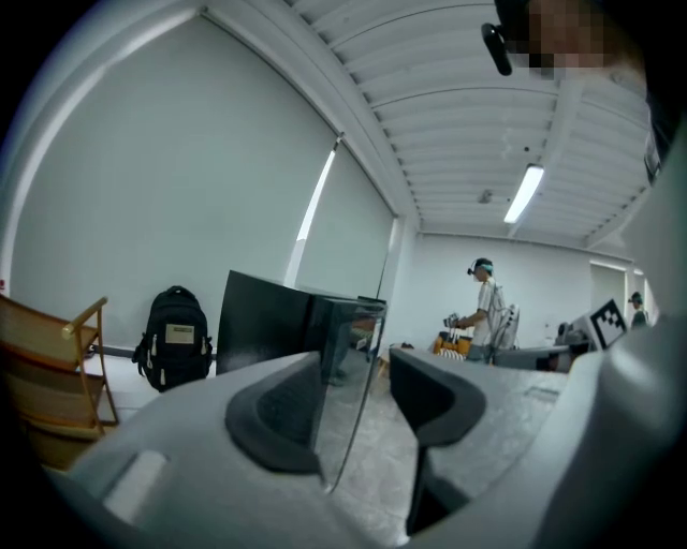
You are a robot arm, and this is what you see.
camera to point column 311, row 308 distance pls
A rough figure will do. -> 1 foot
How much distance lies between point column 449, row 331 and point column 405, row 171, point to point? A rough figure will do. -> 9 feet
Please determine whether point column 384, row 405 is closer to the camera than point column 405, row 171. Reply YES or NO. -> YES
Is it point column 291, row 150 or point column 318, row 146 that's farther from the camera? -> point column 318, row 146
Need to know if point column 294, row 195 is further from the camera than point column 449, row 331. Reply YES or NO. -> NO
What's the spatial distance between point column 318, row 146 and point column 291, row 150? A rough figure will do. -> 1 foot
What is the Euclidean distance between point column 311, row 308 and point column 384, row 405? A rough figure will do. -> 5 feet
